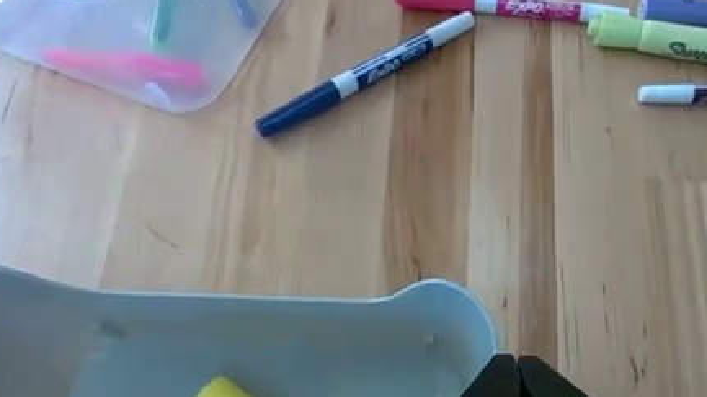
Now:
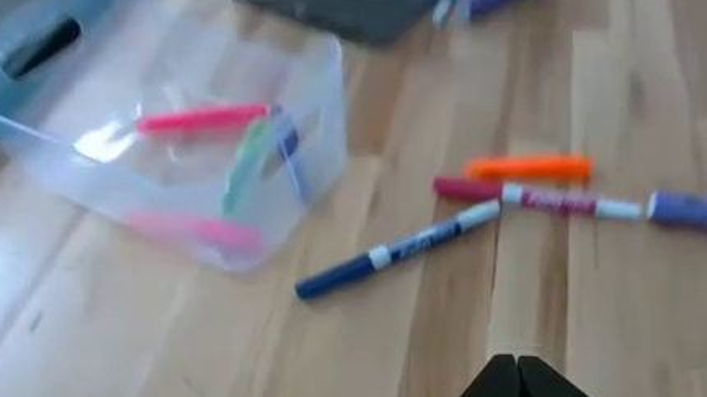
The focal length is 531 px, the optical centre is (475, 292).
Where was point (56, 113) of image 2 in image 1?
out of view
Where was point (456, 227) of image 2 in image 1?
[426, 44]
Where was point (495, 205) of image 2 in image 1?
[468, 15]
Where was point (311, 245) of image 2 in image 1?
[266, 76]
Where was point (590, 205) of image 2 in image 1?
[574, 7]
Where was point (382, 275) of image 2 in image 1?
[350, 103]
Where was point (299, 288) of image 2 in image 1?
[260, 125]
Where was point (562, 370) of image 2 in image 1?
[551, 191]
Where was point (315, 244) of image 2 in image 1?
[271, 74]
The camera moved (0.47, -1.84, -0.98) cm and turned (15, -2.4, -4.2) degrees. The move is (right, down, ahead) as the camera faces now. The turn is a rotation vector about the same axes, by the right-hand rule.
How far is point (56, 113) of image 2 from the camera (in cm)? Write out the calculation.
Same point in image 1: out of view, so can't triangulate
Depth by eye: about 38.7 cm
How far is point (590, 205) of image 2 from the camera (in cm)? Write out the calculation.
Same point in image 1: (574, 7)
Lens distortion: small
Without the rotation = (574, 7) rotated by (-15, 2.4, 4.2) degrees = (601, 173)
Disparity in y = 173 - 205 = -32 px
Pixels from centre = 173 - 292 = -119 px
Depth = (focal length * move down - pixels from centre * move ahead) / disparity = (531 * (-1.84) - (-119) * (-0.98)) / (-32) = (-977.04 - 116.62) / (-32) = -1093.66 / (-32) = 34.2 cm
